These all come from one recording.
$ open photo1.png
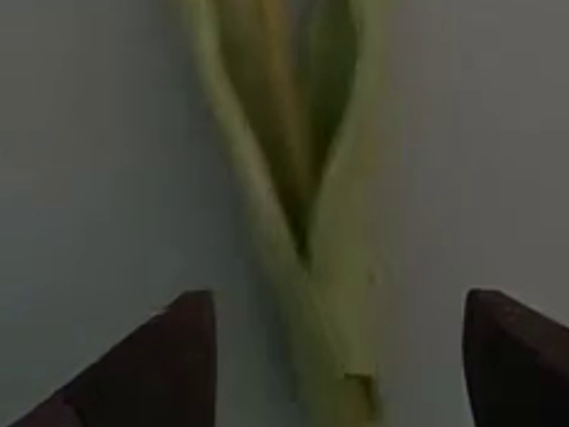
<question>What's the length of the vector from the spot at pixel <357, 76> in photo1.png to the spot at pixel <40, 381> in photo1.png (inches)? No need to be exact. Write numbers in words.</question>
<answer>three inches</answer>
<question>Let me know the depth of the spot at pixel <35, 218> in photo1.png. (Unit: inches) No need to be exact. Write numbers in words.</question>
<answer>six inches</answer>
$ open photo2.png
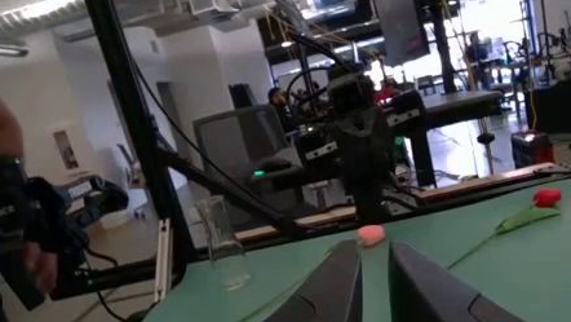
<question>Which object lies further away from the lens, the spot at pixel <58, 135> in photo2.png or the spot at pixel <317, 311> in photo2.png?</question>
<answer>the spot at pixel <58, 135> in photo2.png</answer>
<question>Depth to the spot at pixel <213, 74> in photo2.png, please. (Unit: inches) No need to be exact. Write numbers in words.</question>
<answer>two hundred twenty-eight inches</answer>
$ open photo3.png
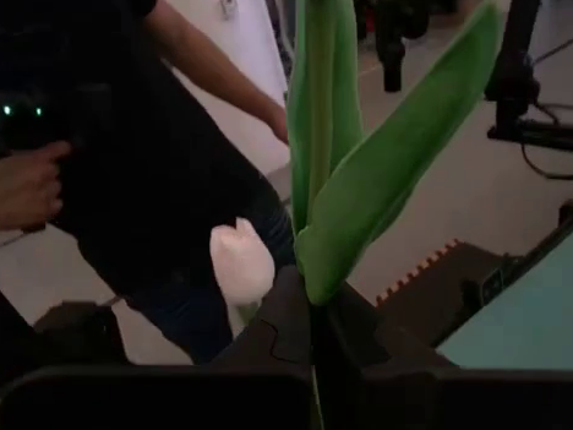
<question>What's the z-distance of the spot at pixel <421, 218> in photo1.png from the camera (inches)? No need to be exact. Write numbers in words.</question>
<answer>six inches</answer>
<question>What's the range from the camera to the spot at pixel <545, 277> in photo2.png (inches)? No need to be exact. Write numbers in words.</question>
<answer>seventeen inches</answer>
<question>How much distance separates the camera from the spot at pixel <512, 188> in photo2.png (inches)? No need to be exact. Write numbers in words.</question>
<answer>twenty-eight inches</answer>
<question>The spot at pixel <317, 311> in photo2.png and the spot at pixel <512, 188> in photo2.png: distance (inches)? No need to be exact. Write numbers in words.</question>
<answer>thirty inches</answer>
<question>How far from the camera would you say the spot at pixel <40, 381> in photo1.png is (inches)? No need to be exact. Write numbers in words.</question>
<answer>six inches</answer>
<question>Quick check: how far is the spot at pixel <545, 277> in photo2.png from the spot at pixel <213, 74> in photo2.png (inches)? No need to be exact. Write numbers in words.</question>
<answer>two hundred twenty-two inches</answer>
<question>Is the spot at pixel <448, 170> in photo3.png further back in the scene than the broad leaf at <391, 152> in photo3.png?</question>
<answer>yes</answer>
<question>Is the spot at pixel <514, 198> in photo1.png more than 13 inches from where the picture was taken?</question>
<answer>no</answer>
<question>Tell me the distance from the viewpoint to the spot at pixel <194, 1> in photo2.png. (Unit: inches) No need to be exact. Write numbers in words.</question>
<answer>two hundred eleven inches</answer>
